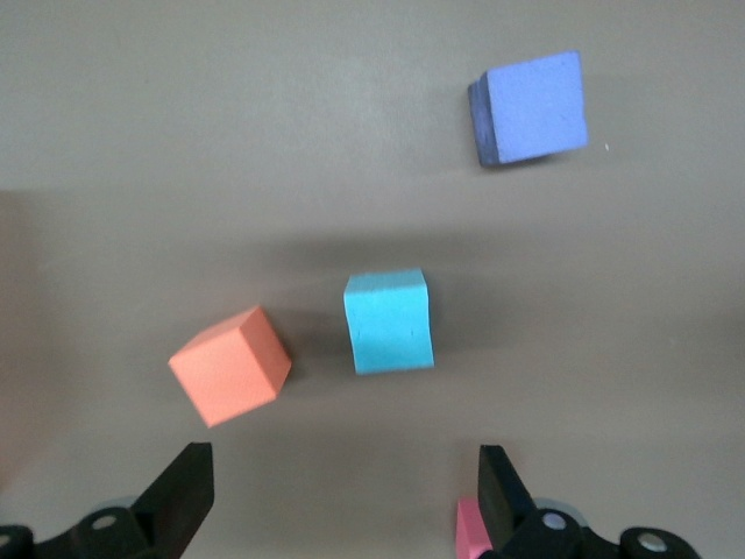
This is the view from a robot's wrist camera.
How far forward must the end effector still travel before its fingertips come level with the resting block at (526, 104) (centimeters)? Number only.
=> 13.9
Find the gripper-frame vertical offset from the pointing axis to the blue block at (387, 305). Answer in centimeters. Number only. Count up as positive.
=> 3.3
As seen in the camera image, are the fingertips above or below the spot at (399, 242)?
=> Below.
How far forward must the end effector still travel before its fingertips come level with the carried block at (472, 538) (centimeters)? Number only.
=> 20.8
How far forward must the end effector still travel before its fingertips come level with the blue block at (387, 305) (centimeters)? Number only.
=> 15.9
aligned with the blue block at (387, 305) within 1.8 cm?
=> No.
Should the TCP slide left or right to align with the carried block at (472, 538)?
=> right
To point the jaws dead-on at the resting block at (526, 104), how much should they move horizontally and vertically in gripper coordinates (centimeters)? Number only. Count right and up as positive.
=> (10.7, 16.6)
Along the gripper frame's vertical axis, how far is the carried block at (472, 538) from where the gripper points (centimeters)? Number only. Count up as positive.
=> -17.6
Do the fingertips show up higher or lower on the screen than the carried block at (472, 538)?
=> Higher.
